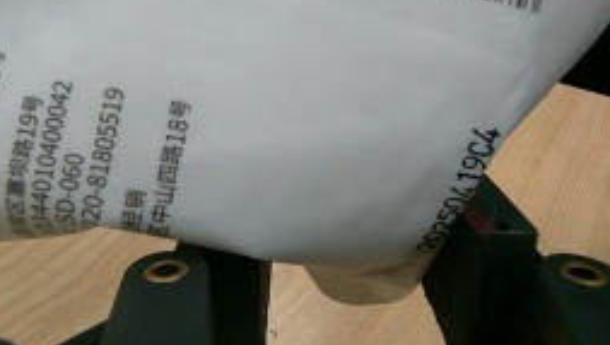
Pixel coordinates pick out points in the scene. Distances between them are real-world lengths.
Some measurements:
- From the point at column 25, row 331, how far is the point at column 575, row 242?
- Around 24.1 centimeters, point to point.
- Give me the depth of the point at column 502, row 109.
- 6.5 centimeters.
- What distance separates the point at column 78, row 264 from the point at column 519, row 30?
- Best guess: 20.7 centimeters.
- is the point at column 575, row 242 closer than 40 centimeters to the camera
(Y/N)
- Y.
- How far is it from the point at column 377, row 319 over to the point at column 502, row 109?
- Close to 15.7 centimeters.
